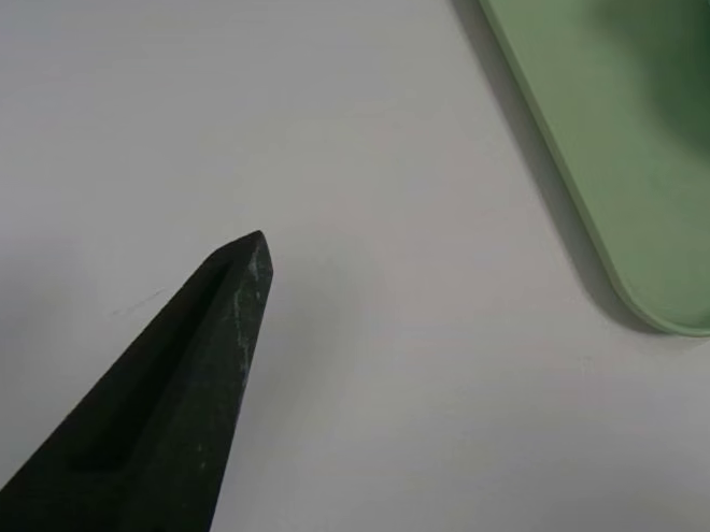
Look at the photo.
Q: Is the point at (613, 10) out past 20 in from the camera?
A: no
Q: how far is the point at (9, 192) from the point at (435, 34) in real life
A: 15.6 cm
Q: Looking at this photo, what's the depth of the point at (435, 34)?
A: 26.3 cm
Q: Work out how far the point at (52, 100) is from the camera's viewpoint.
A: 25.2 cm
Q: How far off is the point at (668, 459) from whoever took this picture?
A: 23.9 cm
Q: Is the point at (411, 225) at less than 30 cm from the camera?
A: yes
